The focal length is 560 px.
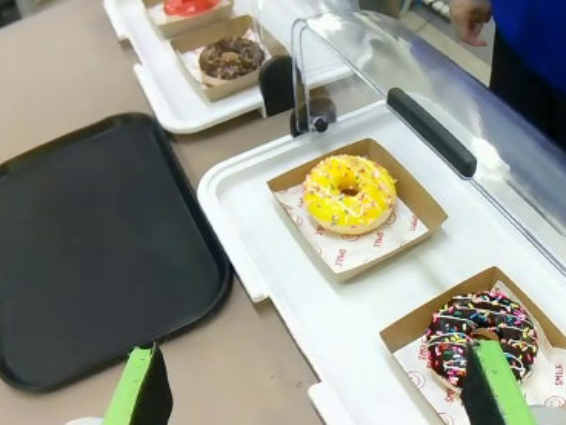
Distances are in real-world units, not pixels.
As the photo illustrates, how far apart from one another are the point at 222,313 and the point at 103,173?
0.260 metres

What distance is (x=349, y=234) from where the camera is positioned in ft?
1.746

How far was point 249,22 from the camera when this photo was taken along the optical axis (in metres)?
0.815

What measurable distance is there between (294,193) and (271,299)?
133 mm

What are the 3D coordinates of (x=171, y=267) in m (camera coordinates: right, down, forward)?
(-0.113, 0.055, 0.555)

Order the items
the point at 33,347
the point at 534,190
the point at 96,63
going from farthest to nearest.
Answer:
the point at 96,63 > the point at 33,347 > the point at 534,190

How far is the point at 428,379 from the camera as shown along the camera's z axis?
0.427 m

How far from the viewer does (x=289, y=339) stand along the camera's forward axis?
48.8cm

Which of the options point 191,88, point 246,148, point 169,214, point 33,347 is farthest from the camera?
point 191,88

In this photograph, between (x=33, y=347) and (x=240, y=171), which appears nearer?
(x=33, y=347)

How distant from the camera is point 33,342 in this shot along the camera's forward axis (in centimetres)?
51.4

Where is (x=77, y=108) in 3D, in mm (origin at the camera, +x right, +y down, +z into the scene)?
(-297, -144, 756)

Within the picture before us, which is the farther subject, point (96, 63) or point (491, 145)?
point (96, 63)

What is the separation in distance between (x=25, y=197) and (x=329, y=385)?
1.465 ft

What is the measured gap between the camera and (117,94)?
2.504ft

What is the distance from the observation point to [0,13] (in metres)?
2.235

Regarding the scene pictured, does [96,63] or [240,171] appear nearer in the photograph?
[240,171]

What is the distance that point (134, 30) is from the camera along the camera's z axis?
870 millimetres

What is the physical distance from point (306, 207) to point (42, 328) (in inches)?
11.71

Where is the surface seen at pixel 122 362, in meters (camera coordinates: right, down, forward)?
(-0.149, 0.137, 0.487)

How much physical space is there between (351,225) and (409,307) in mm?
96

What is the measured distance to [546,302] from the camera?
18.46 inches

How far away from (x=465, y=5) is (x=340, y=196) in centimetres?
56.3
